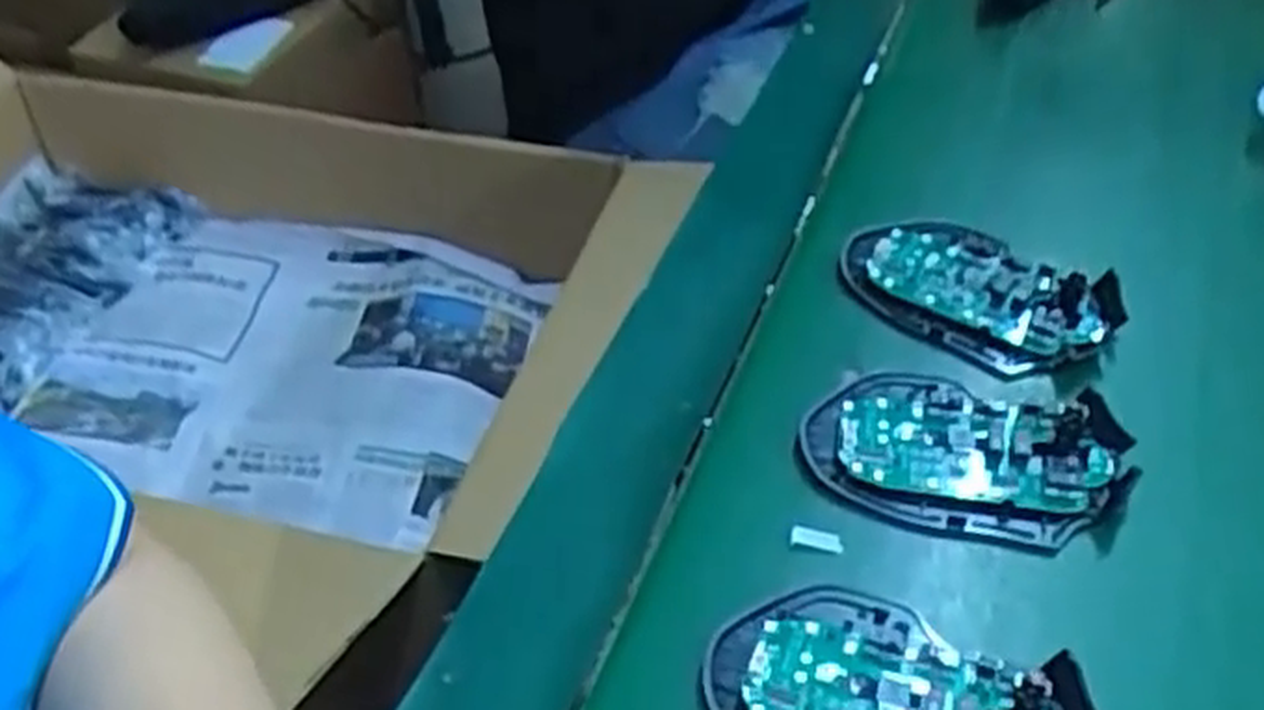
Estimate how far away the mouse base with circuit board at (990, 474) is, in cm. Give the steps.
Edges: (797, 449), (1138, 477)
Physical span ~ 12.6 cm
Span in the image = sqrt((1138 - 797)**2 + (477 - 449)**2) = 342 px
Focal length ~ 1180 px
Distance from the camera = focal length * physical span / span in the image = 1180 * 12.6 / 342 = 43.5 cm
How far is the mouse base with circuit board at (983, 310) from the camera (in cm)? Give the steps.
Edges: (838, 261), (1113, 340)
Physical span ~ 12.1 cm
Span in the image = sqrt((1113 - 838)**2 + (340 - 261)**2) = 286 px
Distance from the camera = focal length * physical span / span in the image = 1180 * 12.1 / 286 = 49.9 cm
